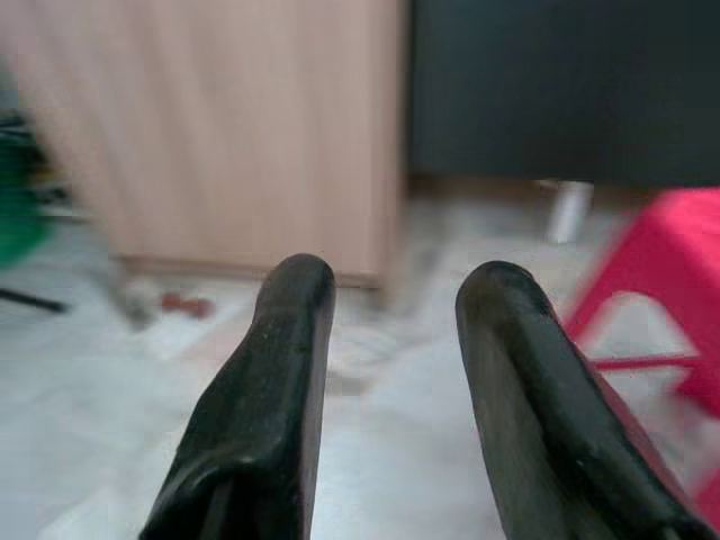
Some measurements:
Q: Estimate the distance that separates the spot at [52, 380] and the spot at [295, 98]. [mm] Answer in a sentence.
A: The distance separating the spot at [52, 380] and the spot at [295, 98] is roughly 664 mm.
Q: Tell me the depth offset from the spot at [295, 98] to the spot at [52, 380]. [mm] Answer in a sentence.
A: Taking the spot at [295, 98] as the reference, the spot at [52, 380] is farther away by 169 mm.
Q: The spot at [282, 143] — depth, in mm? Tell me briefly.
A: The spot at [282, 143] sits 703 mm from the camera.
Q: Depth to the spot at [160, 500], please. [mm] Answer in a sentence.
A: The photo places the spot at [160, 500] at a depth of 56 mm.
